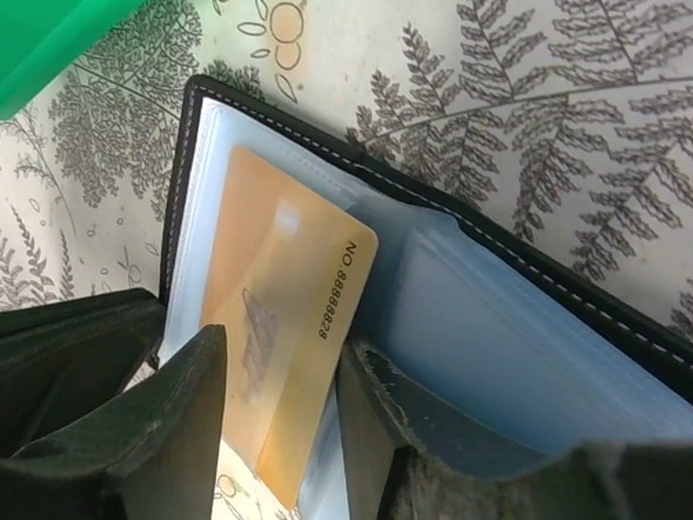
What's farther from the viewpoint: the spot at pixel (126, 279) or the spot at pixel (190, 80)? the spot at pixel (126, 279)
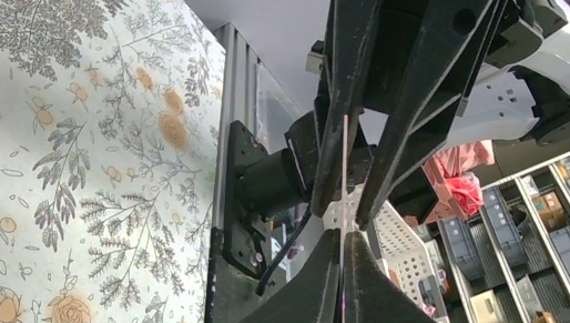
What's farther from the viewpoint: the spot at pixel (250, 188) or the spot at pixel (299, 19)? the spot at pixel (299, 19)
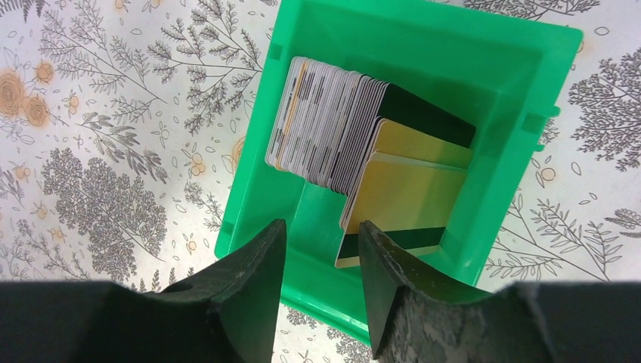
What's farther from the viewpoint: the spot at pixel (287, 147) or the spot at pixel (596, 146)? the spot at pixel (596, 146)
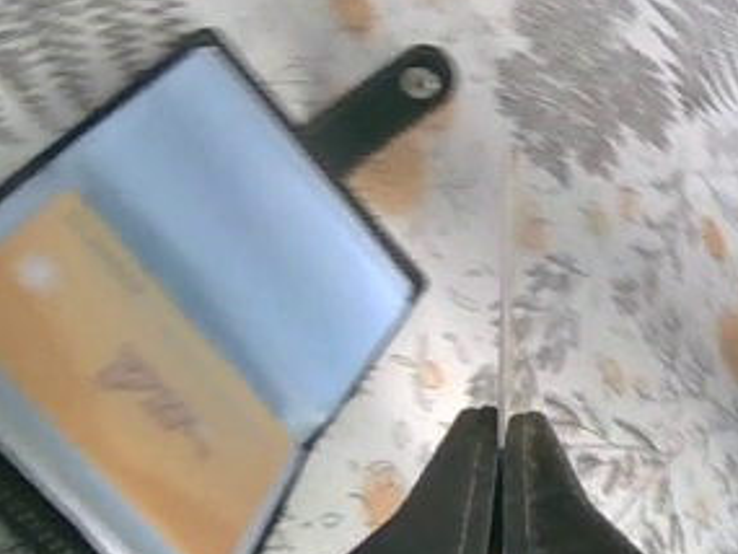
What's farther from the viewpoint: the spot at pixel (203, 446) or the spot at pixel (464, 516)? the spot at pixel (203, 446)
